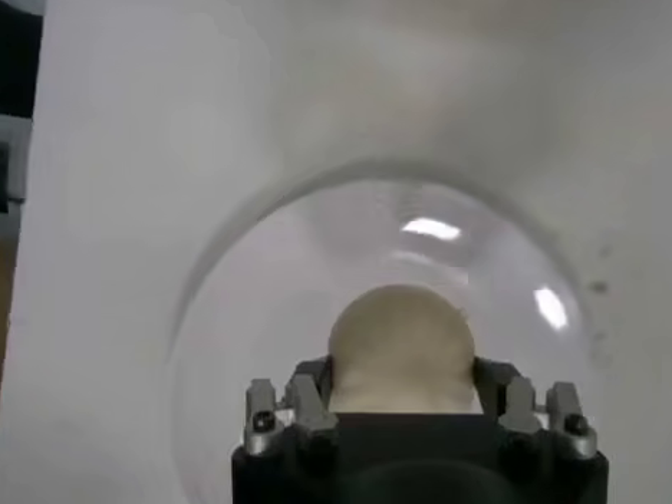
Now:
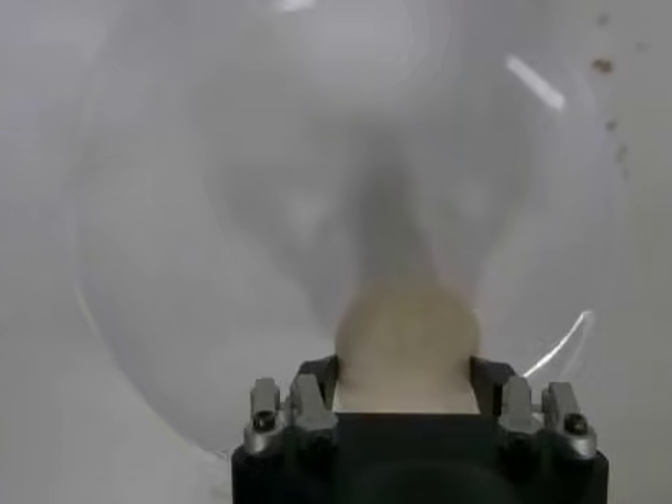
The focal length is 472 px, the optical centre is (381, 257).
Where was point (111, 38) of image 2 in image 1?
[218, 232]
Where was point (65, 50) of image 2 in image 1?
[183, 239]
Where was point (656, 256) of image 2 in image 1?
[626, 445]
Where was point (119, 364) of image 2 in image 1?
[185, 486]
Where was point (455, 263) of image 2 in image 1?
hidden
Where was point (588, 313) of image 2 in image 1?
hidden
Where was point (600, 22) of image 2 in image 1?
[602, 252]
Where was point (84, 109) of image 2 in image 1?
[189, 284]
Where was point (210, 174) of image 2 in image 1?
[276, 346]
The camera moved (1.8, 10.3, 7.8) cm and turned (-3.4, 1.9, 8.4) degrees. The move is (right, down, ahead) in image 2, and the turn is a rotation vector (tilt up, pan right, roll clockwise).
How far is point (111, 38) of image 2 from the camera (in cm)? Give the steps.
Match in image 1: (218, 232)
Lens distortion: small
Without the rotation = (218, 232) rotated by (3.4, -1.9, -8.4) degrees = (196, 229)
Disparity in y = 229 − 38 = 191 px
Pixels from centre = 229 − 257 = -28 px
Depth = (focal length × move down − pixels from centre × move ahead) / disparity = (472 × 10.3 − (-28) × 7.8) / 191 = (4861.6 − (-218.4)) / 191 = 5080 / 191 = 26.6 cm
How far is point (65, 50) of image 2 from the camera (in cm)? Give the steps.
Match in image 1: (183, 239)
Lens distortion: small
Without the rotation = (183, 239) rotated by (3.4, -1.9, -8.4) degrees = (161, 241)
Disparity in y = 241 − 50 = 191 px
Pixels from centre = 241 − 257 = -16 px
Depth = (focal length × move down − pixels from centre × move ahead) / disparity = (472 × 10.3 − (-16) × 7.8) / 191 = (4861.6 − (-124.8)) / 191 = 4986.4 / 191 = 26.1 cm
